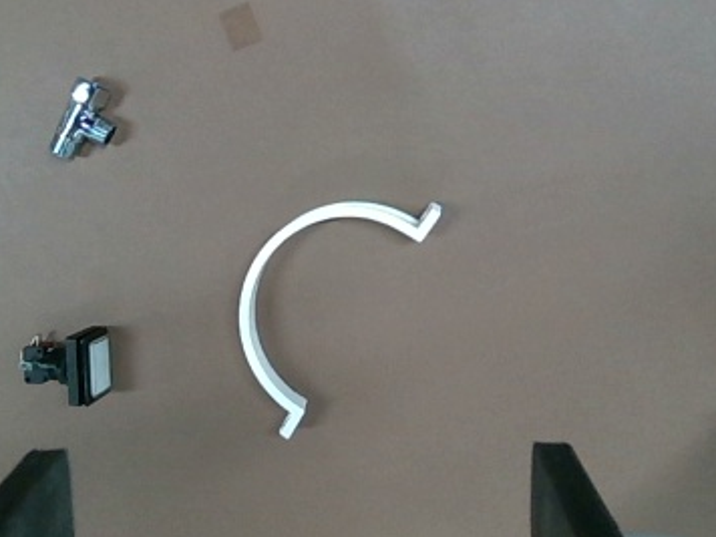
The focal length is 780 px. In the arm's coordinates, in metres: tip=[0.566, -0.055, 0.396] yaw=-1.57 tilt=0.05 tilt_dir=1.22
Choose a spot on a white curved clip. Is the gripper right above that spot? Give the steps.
White curved clip: pixel (391, 218)
Going straight down, the gripper lands at: (365, 216)
Offset right in the image: about 0.018 m
Offset up in the image: about -0.001 m
Image right, in the arm's axes = (cos(yaw), sin(yaw)) = (cos(-1.57), sin(-1.57)) = (0.001, -1.000)
Image up, in the arm's axes = (-sin(yaw), cos(yaw)) = (1.000, 0.001)
Move = offset right * image right + offset up * image up = 0.018 * (0.001, -1.000) + (-0.001) * (1.000, 0.001) = (-0.001, -0.018) m
Target = tip + move = (0.566, -0.055) + (-0.001, -0.018) = (0.565, -0.073) m
Length of the move = sqrt((-0.001)^2 + (-0.018)^2) = 0.018 m
Lined up (within 0.02 m)? 0.018 < 0.02, so yes
